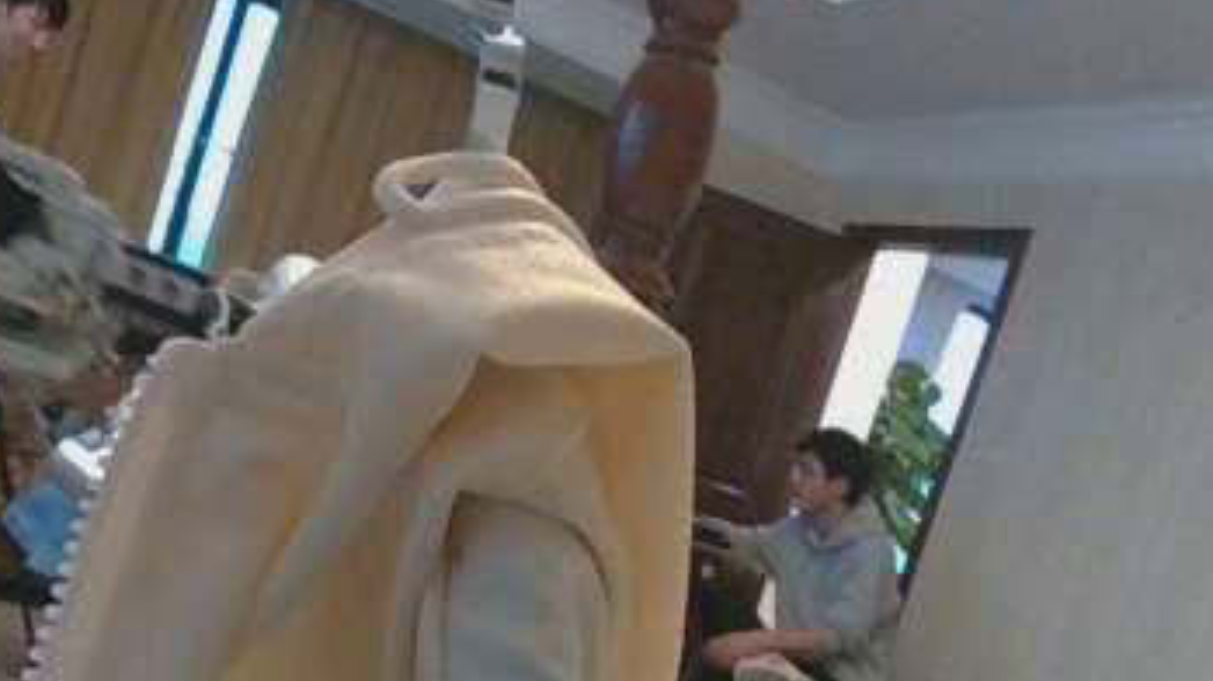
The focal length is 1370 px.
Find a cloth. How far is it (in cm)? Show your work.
Position in the image: (835, 571)
Edges: (788, 628), (896, 558)
Apparent size = sqrt((896 - 788)^2 + (628 - 558)^2) = 129 px
True size ≈ 38.5 cm
Depth = focal length * true size / apparent size = 1370 * 38.5 / 129 = 408.9 cm
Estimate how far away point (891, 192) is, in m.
5.254
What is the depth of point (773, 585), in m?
4.157
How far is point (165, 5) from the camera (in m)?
4.916
